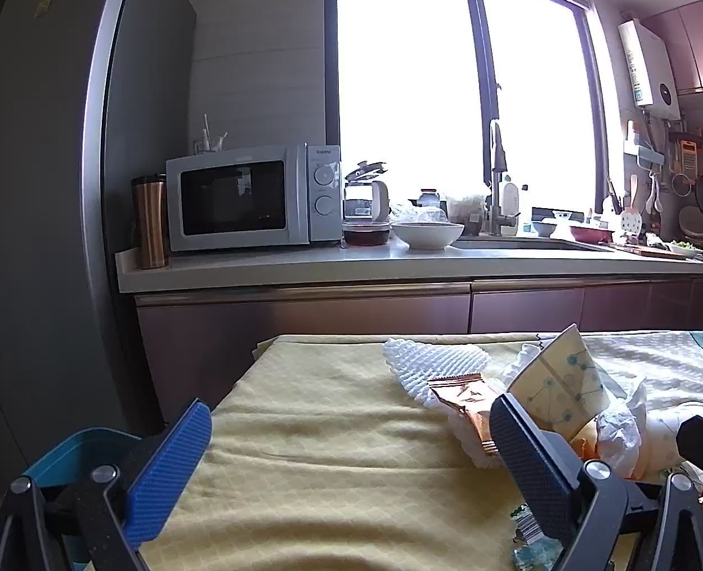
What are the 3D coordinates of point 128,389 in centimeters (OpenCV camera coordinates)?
(-49.1, 22.3, 62.3)

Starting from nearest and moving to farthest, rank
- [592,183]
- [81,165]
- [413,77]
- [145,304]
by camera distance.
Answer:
1. [81,165]
2. [145,304]
3. [413,77]
4. [592,183]

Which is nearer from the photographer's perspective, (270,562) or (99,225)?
(270,562)

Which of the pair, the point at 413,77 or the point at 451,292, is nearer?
the point at 451,292

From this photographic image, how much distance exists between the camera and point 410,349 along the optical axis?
1.273ft

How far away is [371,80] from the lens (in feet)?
3.991

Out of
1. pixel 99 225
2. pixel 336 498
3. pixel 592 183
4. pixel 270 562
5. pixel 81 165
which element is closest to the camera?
pixel 270 562

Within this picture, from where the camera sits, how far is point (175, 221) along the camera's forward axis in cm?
79.3

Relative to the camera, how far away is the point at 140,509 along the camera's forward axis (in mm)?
58

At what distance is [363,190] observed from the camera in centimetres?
113.2

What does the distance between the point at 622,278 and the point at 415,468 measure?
2.950ft

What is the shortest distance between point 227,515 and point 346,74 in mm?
1428

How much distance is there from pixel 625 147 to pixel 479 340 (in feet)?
5.272

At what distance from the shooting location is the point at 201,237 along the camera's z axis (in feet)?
2.646

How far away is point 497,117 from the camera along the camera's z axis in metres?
1.281

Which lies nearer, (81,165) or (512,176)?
(81,165)

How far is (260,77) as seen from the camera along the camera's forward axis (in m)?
1.053

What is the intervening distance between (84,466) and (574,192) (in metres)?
1.953

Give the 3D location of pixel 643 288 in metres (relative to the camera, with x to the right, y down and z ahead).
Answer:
(0.879, -0.003, 0.768)

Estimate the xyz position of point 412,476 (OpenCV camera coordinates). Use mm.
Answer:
(46, 140, 224)

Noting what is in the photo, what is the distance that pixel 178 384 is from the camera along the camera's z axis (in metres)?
0.680

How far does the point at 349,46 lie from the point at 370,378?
52.89 inches

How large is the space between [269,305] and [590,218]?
1.539 m
